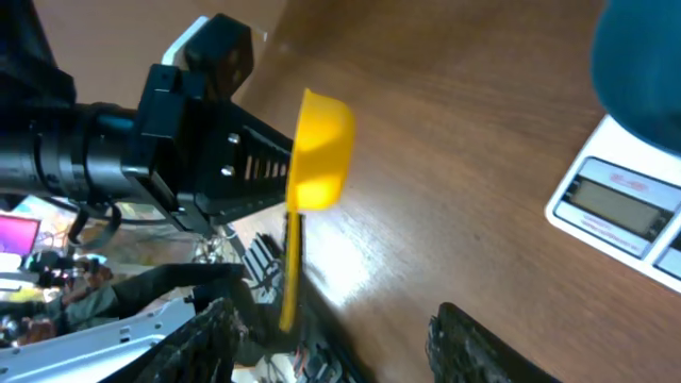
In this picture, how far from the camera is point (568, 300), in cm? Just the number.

28.2

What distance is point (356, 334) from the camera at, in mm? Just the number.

429

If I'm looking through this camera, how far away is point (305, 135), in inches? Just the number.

6.8

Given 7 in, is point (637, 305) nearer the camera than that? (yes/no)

no

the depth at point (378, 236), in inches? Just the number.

17.4

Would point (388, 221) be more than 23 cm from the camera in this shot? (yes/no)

yes

